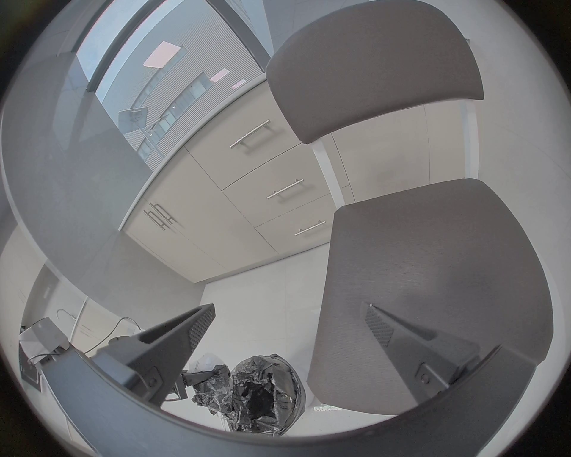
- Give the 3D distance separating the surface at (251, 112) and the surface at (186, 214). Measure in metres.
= 0.523
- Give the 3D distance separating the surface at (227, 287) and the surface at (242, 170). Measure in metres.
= 0.851
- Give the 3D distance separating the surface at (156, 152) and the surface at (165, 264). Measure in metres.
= 0.759
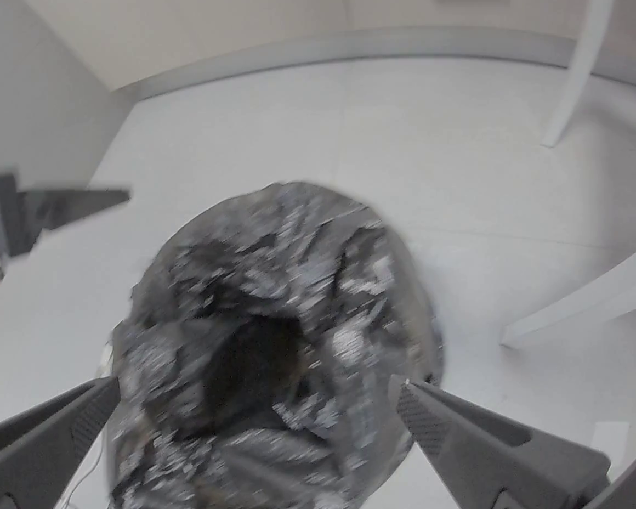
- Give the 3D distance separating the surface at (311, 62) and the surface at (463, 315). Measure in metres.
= 0.678
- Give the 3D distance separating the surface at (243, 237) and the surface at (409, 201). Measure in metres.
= 0.338
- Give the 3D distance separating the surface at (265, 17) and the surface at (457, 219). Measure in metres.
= 0.563
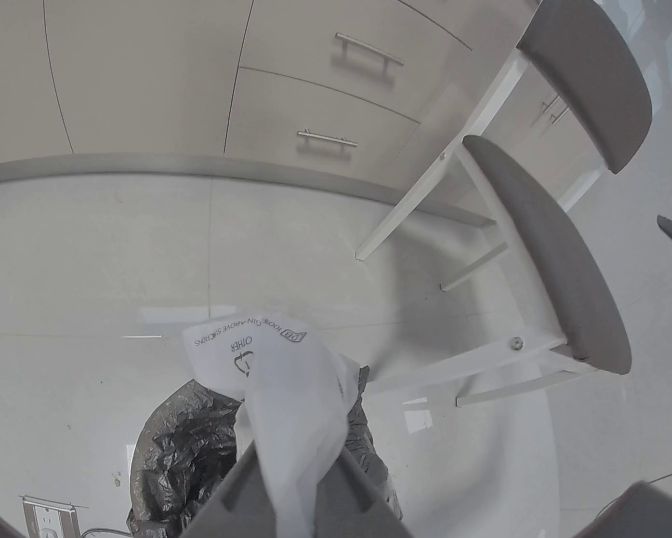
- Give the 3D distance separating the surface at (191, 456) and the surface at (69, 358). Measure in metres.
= 0.365
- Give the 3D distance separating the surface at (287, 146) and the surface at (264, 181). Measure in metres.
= 0.176
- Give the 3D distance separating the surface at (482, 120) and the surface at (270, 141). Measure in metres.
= 0.445
